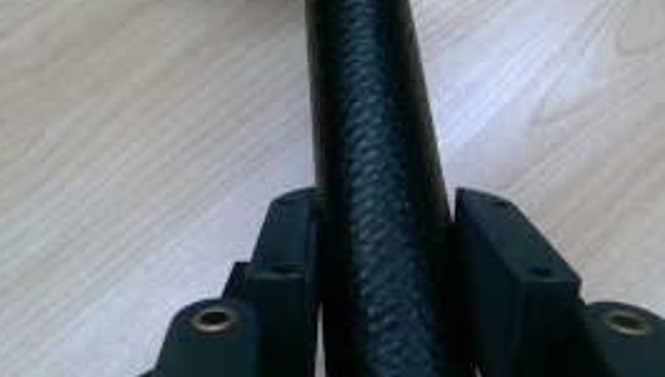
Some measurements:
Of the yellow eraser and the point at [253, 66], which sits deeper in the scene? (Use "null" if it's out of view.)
null

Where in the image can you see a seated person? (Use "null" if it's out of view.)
null

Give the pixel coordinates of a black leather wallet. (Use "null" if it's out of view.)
null

